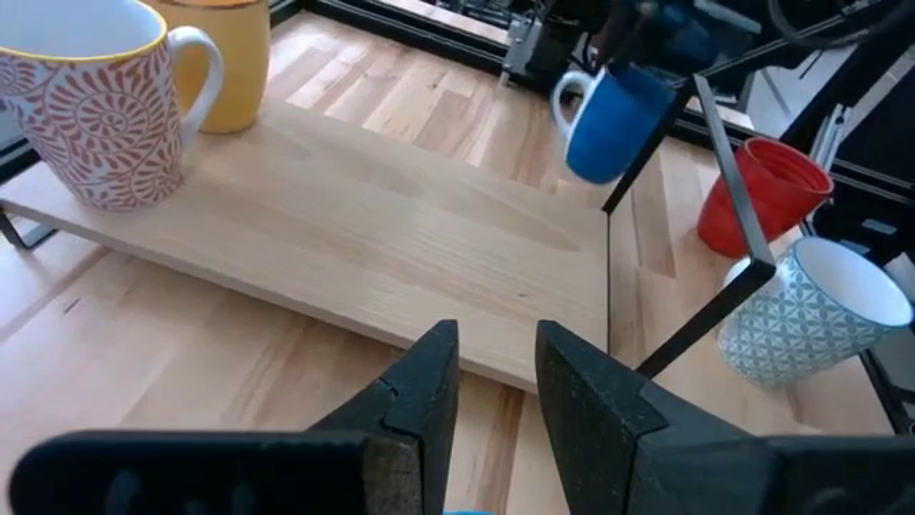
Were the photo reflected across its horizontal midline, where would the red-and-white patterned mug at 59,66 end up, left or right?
left
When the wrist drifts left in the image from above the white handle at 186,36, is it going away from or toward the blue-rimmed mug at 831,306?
away from
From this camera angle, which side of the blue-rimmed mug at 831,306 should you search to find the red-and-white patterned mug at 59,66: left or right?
left
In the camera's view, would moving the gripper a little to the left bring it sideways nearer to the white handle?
yes
